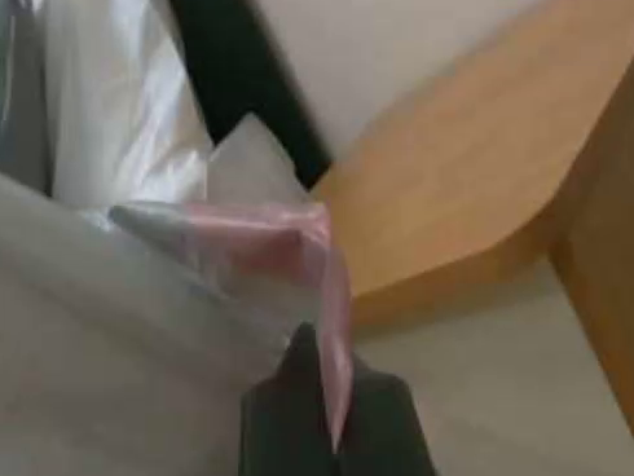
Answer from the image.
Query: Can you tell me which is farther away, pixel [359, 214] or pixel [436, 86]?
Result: Pixel [436, 86].
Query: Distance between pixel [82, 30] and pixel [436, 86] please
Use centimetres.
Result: 41.0 centimetres.
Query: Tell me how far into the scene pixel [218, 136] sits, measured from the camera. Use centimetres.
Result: 82.4 centimetres.
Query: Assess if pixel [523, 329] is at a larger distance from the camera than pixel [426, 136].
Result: No.
